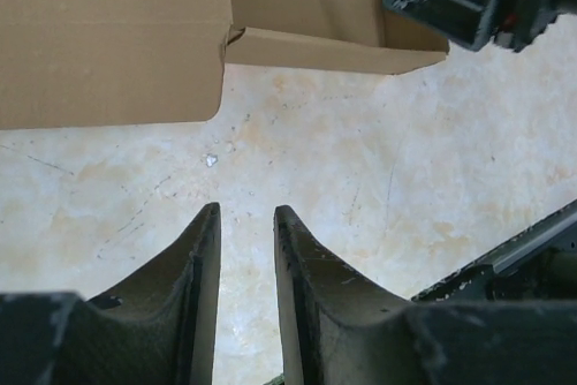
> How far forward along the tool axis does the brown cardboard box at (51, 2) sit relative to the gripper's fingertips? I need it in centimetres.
13.1 centimetres
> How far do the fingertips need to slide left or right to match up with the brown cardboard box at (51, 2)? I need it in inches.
left 4.2 inches
